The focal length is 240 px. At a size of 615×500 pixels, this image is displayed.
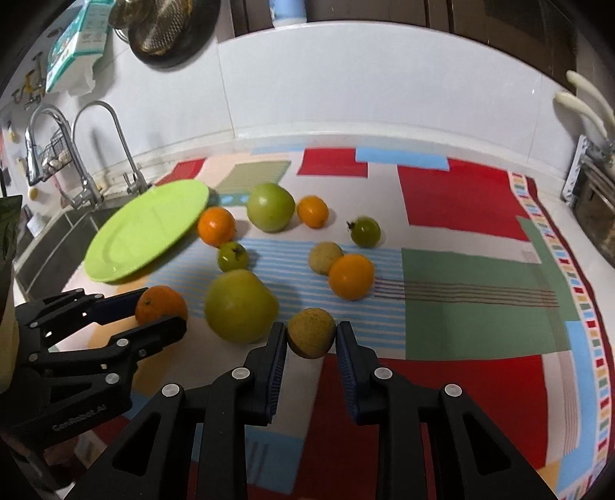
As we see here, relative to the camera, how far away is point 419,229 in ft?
0.769

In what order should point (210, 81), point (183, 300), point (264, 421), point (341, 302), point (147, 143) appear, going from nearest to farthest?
point (264, 421), point (183, 300), point (341, 302), point (210, 81), point (147, 143)

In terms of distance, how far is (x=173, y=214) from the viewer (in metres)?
0.297

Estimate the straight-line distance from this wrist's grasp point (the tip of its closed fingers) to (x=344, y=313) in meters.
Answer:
0.051

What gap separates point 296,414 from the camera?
0.414ft

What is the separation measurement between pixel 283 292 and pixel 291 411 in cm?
9.6

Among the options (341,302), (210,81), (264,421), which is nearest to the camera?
(264,421)

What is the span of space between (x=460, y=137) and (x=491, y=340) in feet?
1.160

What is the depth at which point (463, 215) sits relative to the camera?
9.64 inches

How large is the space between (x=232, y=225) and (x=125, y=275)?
0.502 ft

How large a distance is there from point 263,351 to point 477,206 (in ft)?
1.036

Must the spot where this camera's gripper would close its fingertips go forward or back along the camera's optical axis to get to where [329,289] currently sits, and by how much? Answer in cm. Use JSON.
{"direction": "forward", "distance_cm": 6.2}

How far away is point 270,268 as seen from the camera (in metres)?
0.213

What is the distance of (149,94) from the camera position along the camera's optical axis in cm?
33.1

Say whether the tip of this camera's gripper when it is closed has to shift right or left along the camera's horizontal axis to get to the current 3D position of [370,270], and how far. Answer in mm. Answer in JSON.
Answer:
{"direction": "right", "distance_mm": 43}

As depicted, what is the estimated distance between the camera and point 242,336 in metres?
0.143

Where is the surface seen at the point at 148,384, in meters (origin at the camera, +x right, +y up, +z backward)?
(-0.128, -0.095, -0.138)

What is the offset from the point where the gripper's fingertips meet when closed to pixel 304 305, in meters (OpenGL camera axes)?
(-0.006, 0.005, -0.054)

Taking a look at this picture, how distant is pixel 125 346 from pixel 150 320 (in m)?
0.042

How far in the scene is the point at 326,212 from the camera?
0.235m

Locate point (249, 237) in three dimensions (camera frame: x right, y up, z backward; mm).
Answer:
(-65, 29, -246)

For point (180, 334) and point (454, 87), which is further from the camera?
point (454, 87)

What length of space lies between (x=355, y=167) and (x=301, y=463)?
363mm

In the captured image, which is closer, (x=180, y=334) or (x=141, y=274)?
(x=180, y=334)

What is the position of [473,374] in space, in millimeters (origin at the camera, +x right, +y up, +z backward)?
(116, -78, -126)

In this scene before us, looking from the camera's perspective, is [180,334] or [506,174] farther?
[506,174]

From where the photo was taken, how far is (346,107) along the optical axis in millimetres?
333
